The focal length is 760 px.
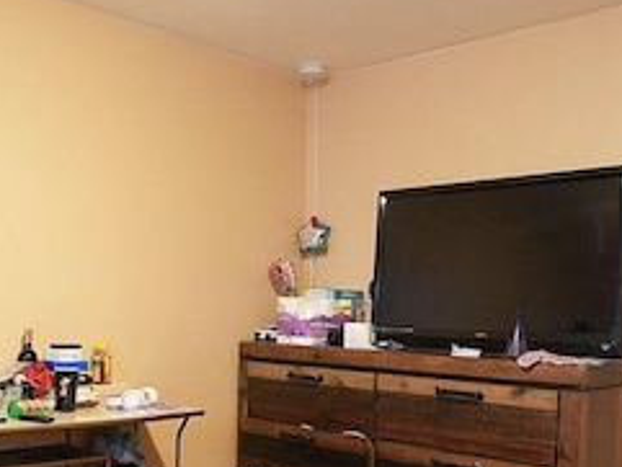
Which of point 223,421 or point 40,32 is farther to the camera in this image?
point 223,421

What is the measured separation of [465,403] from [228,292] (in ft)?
4.33

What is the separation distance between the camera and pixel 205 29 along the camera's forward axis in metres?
3.50

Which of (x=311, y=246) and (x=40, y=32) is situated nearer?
(x=40, y=32)

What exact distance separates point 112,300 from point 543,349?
1.78 m

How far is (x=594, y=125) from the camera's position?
3.28m

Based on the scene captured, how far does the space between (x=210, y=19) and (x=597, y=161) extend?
1706 mm

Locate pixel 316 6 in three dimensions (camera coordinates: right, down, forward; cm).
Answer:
(0, -91, 325)

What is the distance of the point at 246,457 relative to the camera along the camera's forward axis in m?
3.61

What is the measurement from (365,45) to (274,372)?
1592 mm

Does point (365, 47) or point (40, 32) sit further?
point (365, 47)

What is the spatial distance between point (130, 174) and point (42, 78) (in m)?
0.54

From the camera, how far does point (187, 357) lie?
3500 mm

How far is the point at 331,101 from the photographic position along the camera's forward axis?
4.17 m

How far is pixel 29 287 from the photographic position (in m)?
2.93

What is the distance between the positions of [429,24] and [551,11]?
48 centimetres

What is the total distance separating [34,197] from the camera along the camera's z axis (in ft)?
9.78

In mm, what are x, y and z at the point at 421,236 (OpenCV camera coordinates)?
(488, 26, 3582)

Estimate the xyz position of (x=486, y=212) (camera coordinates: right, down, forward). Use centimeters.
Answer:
(73, -7, 338)

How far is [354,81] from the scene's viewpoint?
4.08 meters

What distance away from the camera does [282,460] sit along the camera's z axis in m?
3.46
